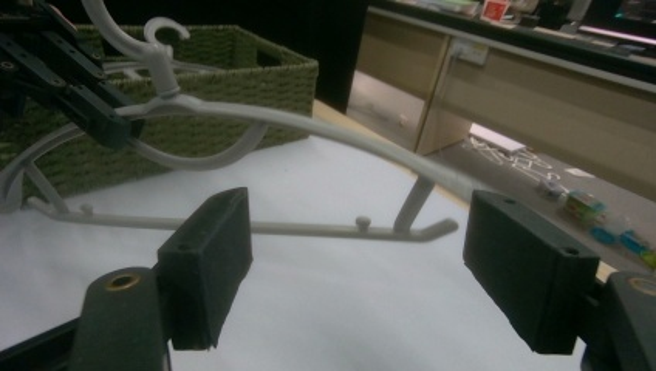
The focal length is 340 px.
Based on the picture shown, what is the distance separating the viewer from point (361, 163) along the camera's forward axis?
50.2 centimetres

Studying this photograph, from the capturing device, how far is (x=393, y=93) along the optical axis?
187.3 centimetres

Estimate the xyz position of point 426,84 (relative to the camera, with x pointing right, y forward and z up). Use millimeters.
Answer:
(494, 1681, 507)

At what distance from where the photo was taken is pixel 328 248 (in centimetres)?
35.0

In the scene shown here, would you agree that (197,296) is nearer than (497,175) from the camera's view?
Yes

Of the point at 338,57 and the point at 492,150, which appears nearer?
the point at 338,57

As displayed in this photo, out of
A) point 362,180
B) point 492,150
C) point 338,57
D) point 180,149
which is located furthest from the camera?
point 492,150

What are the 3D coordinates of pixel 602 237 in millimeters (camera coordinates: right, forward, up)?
(1247, 1513, -236)

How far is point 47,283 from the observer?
0.28 meters

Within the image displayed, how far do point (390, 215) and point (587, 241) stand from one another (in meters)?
1.52

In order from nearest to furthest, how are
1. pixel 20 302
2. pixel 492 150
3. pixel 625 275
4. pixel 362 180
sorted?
1. pixel 625 275
2. pixel 20 302
3. pixel 362 180
4. pixel 492 150

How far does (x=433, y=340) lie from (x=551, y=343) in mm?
227

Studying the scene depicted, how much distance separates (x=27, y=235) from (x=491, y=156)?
218.3 cm

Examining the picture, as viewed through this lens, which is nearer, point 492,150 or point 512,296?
point 512,296

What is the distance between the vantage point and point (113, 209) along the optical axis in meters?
0.36

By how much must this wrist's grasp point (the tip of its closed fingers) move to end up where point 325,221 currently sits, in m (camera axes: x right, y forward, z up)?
(-0.011, 0.273, -0.035)

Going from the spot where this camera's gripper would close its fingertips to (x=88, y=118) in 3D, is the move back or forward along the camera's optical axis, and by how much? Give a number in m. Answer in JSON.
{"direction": "forward", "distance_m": 0.096}

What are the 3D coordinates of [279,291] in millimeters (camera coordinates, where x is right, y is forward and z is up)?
(-43, 298, -94)

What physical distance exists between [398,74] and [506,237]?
1.83 m

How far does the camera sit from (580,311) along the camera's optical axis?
0.231 ft

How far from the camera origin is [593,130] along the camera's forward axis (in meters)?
1.26

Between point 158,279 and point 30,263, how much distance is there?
1.048ft

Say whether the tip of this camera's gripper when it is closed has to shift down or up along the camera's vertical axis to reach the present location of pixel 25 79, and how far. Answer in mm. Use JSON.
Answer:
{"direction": "up", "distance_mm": 70}

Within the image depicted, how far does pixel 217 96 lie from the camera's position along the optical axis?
416mm

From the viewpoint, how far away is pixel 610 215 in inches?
63.19

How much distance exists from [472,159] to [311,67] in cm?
175.5

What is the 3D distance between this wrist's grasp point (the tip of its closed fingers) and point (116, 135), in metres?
0.18
